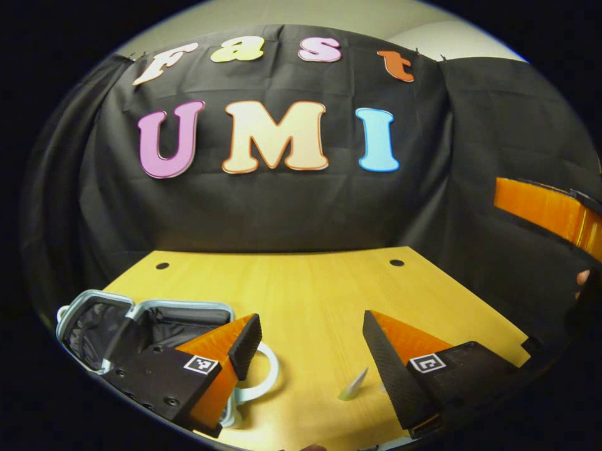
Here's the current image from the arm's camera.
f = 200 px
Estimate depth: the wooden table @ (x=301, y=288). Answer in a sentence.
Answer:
The camera is 20.1 inches from the wooden table @ (x=301, y=288).
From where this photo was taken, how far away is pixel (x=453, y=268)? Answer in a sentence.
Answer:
It's 25.9 inches away.
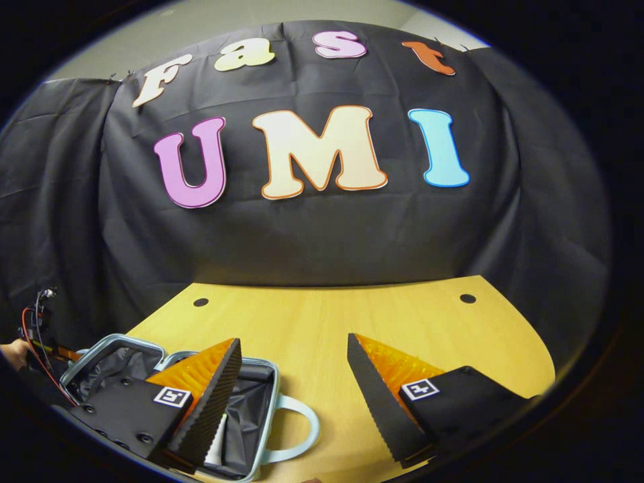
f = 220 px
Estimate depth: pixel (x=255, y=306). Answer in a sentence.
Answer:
The camera is 22.5 inches from pixel (x=255, y=306).
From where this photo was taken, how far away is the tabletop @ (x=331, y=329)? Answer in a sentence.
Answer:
It's 18.9 inches away.
